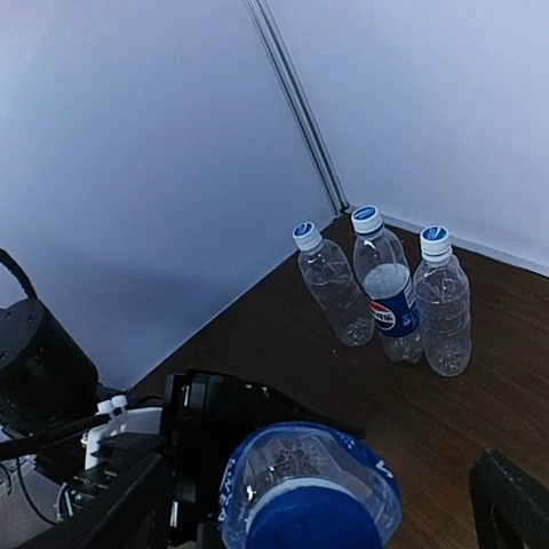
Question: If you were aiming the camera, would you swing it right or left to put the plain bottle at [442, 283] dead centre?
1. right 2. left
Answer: 1

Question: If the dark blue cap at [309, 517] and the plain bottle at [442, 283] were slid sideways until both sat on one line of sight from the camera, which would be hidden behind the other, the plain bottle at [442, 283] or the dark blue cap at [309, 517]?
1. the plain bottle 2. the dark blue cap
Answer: 1

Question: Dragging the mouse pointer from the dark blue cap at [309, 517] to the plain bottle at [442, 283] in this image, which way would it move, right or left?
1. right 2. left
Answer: 1

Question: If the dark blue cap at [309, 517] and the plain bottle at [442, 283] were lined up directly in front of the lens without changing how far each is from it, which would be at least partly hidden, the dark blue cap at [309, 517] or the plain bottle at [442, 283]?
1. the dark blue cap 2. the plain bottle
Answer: 2

